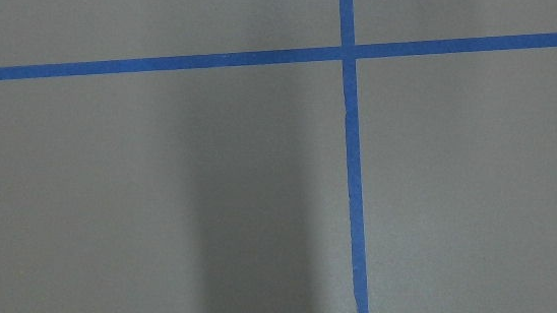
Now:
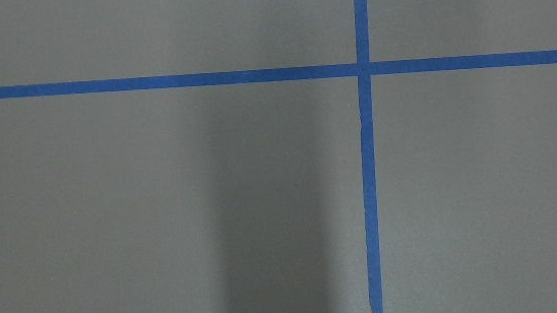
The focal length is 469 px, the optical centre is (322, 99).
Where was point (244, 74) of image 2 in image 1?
[223, 57]
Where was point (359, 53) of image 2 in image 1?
[344, 35]
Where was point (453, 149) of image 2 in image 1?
[442, 136]
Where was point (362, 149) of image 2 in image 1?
[347, 136]
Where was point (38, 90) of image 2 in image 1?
[2, 74]
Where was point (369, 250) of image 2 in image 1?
[354, 241]
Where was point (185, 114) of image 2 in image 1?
[160, 99]
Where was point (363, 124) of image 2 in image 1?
[348, 110]
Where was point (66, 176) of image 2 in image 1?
[34, 165]
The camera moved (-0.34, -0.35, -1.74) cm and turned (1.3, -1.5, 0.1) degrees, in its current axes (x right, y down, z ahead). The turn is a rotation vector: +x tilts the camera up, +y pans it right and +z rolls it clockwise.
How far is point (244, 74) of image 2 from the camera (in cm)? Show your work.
Match in image 1: (223, 57)
Lens distortion: small
Corrected for the turn = (223, 57) rotated by (-1.3, 1.5, -0.1) degrees = (236, 68)
Shift in x = 236 − 244 = -8 px, too small to triangulate
Depth by eye ≈ 37.4 cm
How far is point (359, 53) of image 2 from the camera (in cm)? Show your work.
Match in image 1: (344, 35)
Lens distortion: small
Corrected for the turn = (344, 35) rotated by (-1.3, 1.5, -0.1) degrees = (356, 46)
Shift in y = 46 − 53 = -7 px, too small to triangulate
Depth by eye ≈ 36.5 cm
